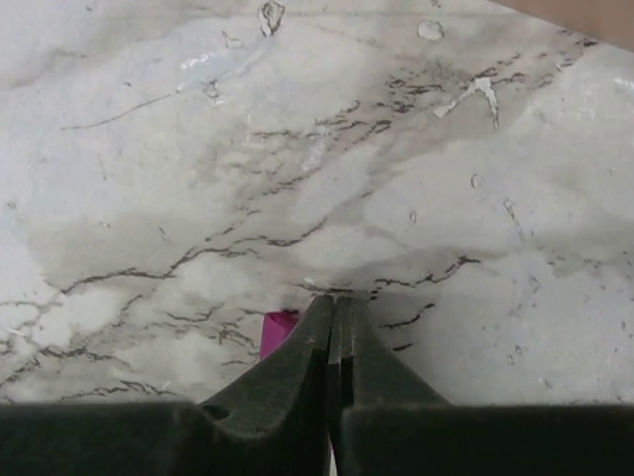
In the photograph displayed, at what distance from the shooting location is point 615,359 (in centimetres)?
13.8

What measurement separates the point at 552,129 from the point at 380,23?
0.051m

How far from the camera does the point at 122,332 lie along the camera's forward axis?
170mm

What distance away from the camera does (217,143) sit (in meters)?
0.153

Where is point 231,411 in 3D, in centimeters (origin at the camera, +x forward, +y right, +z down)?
(7.6, -1.2, 2.4)

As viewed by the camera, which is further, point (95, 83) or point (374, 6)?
point (95, 83)

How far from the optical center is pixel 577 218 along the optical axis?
0.440 ft

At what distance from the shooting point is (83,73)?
0.159 metres

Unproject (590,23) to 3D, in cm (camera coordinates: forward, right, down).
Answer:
(11.8, 6.1, -4.8)

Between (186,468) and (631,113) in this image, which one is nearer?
(186,468)

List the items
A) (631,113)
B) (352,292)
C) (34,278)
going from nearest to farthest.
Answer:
(631,113) → (352,292) → (34,278)

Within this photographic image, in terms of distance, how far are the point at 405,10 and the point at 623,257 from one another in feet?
0.273

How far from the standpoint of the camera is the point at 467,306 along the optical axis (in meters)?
0.144

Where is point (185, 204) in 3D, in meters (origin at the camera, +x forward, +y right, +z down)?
(0.158, -0.037, -0.009)

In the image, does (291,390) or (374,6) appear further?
(374,6)

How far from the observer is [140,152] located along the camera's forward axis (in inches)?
6.25

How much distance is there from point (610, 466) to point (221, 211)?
13.4cm

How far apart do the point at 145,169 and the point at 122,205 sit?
0.043 ft

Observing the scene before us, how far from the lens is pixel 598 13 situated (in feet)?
0.360

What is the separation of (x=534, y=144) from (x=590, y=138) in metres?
0.013

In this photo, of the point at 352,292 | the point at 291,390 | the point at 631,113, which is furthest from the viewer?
the point at 352,292

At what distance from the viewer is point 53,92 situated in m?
0.162

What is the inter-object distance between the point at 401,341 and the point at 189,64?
0.311 feet
